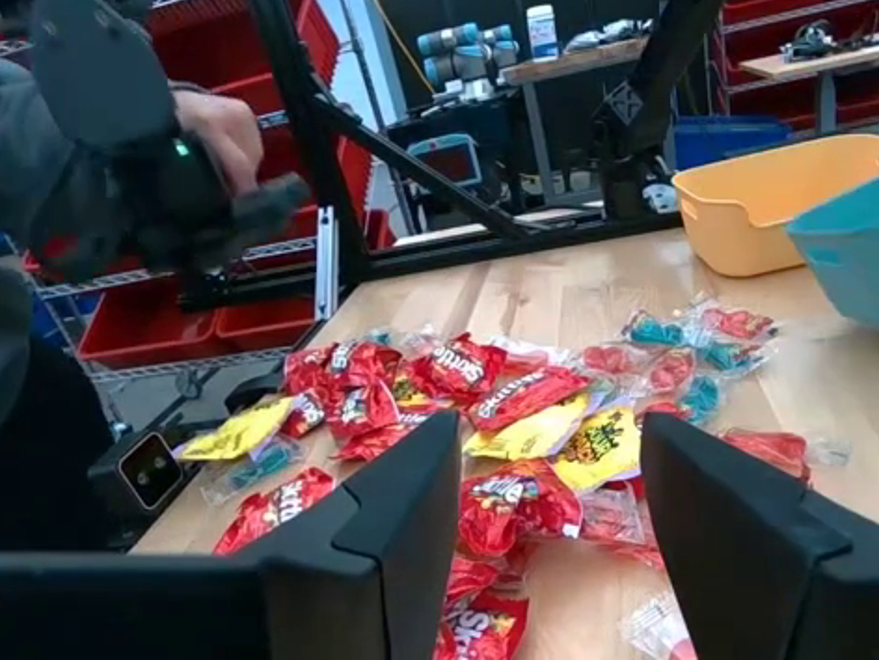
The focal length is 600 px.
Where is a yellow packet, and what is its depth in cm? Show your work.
Pixel: (254, 426)
Endpoints: (196, 459), (291, 405)
Span in the image = sqrt((291 - 196)**2 + (459 - 405)**2) = 109 px
True span ~ 7.8 cm
Depth = focal length * true span / span in the image = 600 * 7.8 / 109 = 42.9 cm
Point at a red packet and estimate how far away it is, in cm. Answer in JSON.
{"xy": [269, 509], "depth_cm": 37.5}
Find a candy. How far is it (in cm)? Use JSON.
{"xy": [518, 504], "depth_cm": 29.1}
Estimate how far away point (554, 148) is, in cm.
286.8
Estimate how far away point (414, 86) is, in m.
2.828
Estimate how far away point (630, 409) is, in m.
0.384
